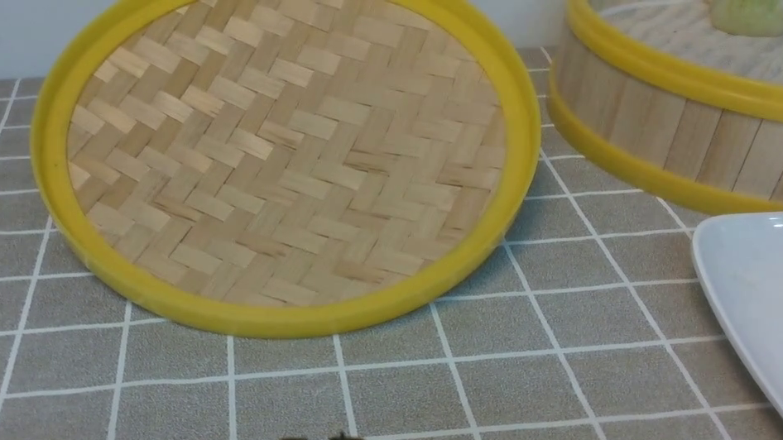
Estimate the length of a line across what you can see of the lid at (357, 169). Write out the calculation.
Physical span ≈ 24.1 cm
Edge pixels: (33, 169), (535, 169)
Apparent span = 535 - 33 = 502 px
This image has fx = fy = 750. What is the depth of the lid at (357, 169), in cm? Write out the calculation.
Distance from the camera = focal length × physical span / apparent span = 750 × 24.1 / 502 = 36.0 cm
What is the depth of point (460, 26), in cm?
42.2
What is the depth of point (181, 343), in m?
0.330
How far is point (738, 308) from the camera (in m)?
0.329
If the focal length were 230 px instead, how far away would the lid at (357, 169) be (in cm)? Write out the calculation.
Distance from the camera = focal length × physical span / apparent span = 230 × 24.1 / 502 = 11.0 cm
